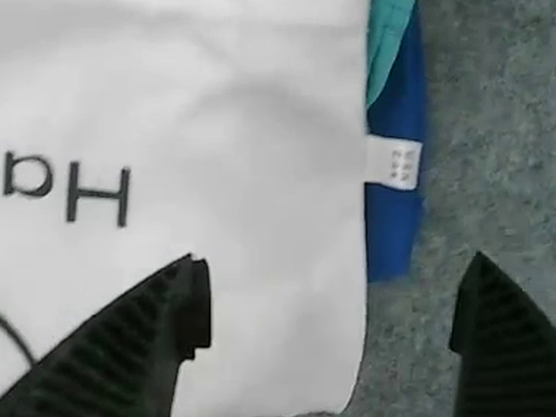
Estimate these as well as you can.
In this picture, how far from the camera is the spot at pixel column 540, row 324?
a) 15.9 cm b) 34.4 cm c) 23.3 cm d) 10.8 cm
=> d) 10.8 cm
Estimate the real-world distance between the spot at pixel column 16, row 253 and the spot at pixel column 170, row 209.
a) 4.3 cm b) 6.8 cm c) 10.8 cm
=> a) 4.3 cm
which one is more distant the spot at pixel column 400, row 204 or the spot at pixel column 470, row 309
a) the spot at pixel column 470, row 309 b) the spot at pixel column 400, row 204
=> b) the spot at pixel column 400, row 204
